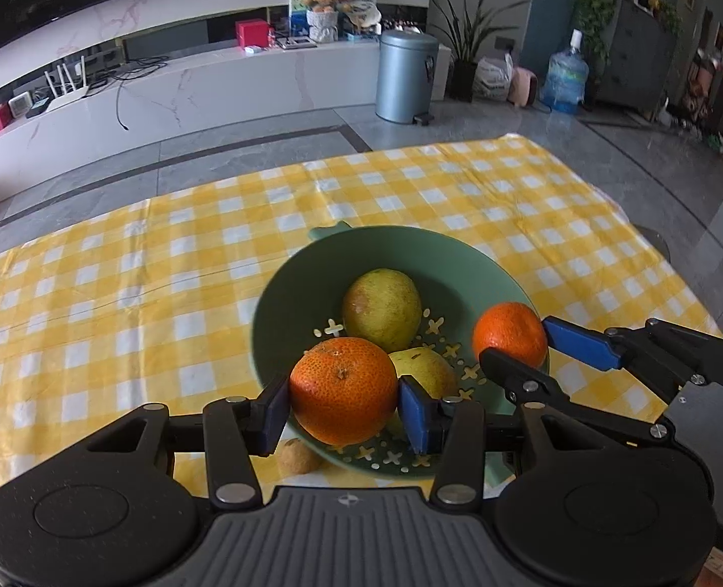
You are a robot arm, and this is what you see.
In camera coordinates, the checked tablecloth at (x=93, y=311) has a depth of 31.6 cm.
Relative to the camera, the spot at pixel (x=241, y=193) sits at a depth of 44.9 cm.
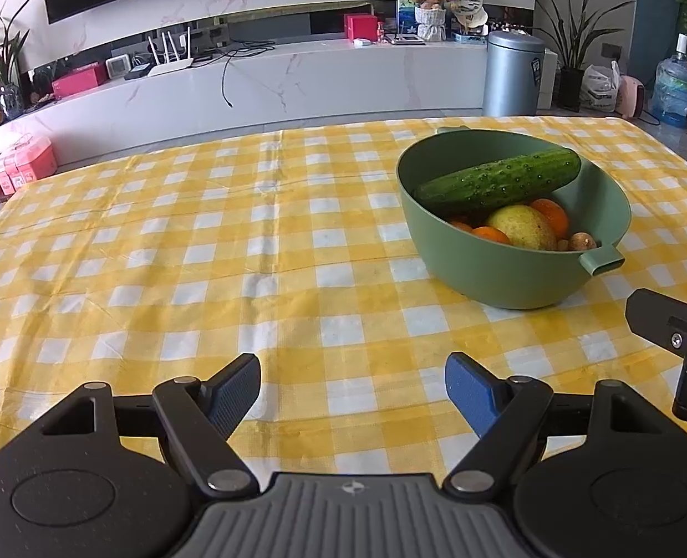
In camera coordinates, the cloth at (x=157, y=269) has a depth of 36.5 cm.
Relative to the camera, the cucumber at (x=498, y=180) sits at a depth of 30.5 cm.
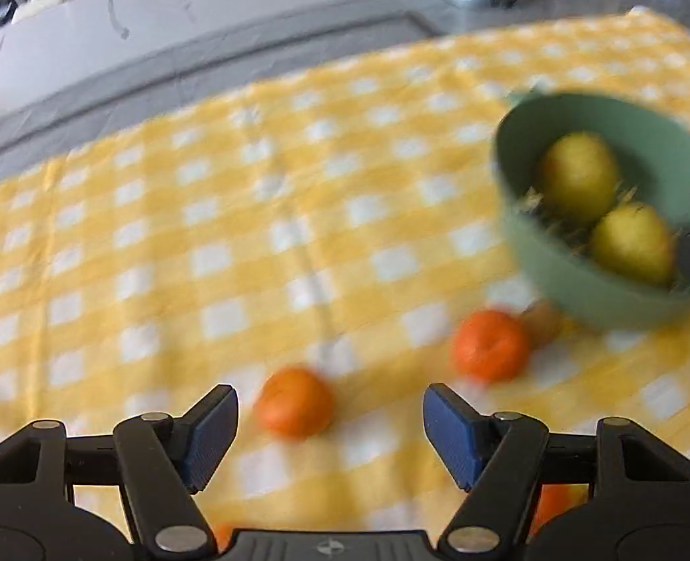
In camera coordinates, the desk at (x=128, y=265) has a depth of 37.2 cm.
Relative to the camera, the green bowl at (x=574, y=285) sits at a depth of 25.6 cm.
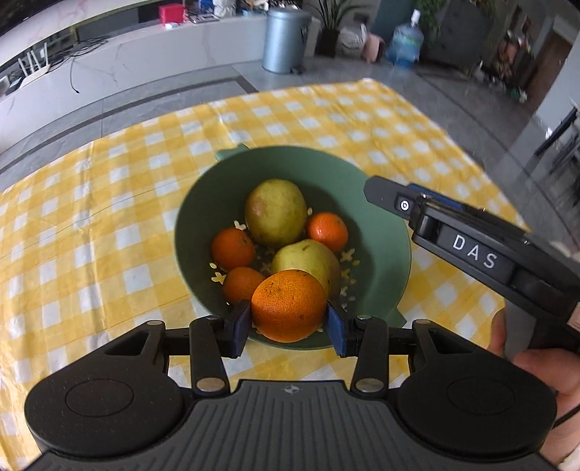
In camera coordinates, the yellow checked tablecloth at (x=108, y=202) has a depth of 28.9 cm.
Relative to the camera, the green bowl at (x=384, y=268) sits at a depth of 24.4 cm.
